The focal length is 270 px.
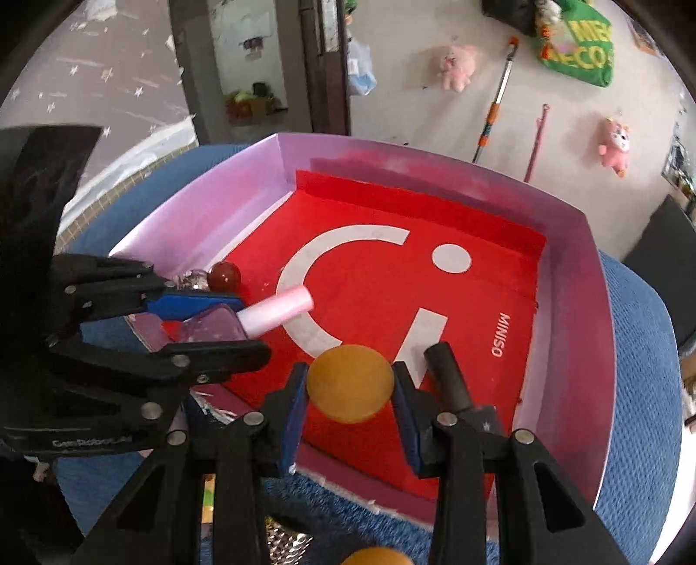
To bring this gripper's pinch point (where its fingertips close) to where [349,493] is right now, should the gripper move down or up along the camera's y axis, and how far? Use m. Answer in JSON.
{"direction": "down", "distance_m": 0.038}

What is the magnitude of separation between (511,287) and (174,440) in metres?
0.22

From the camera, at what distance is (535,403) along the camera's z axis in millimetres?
129

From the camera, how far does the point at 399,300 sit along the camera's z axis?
185 millimetres

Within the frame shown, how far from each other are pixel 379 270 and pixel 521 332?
0.12m

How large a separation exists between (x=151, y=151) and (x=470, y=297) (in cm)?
84.8

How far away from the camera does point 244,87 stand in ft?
10.22

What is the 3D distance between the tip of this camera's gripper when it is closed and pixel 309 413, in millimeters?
37

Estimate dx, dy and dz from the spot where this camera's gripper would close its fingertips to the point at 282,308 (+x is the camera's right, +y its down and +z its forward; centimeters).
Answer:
(-3.7, -3.3, 1.4)

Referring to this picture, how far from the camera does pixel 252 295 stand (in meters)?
0.20

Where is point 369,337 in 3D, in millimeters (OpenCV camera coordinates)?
(13, 23, 169)

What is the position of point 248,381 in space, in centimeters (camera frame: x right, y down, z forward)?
(-6.2, 5.0, 15.3)

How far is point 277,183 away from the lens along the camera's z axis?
28.2 centimetres

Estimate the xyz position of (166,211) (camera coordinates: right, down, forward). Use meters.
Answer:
(-0.153, -0.076, 0.177)

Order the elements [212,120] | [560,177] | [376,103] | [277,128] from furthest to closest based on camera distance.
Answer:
[277,128]
[212,120]
[376,103]
[560,177]

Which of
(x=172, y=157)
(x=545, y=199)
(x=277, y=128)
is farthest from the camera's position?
(x=277, y=128)

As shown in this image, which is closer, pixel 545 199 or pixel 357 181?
pixel 545 199

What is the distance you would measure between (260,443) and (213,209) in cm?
22.5

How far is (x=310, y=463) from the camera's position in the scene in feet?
0.35

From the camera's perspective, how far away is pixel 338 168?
243 mm

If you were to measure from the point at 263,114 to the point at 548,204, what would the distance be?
174.07 inches

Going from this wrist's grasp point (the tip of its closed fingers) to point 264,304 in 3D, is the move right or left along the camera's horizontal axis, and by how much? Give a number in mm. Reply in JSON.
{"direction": "left", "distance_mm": 47}

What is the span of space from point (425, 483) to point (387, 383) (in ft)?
0.21

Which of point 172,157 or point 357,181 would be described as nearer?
point 357,181

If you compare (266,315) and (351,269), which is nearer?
(266,315)

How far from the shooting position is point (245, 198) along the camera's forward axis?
9.92 inches

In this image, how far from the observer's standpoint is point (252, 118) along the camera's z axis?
332.2cm
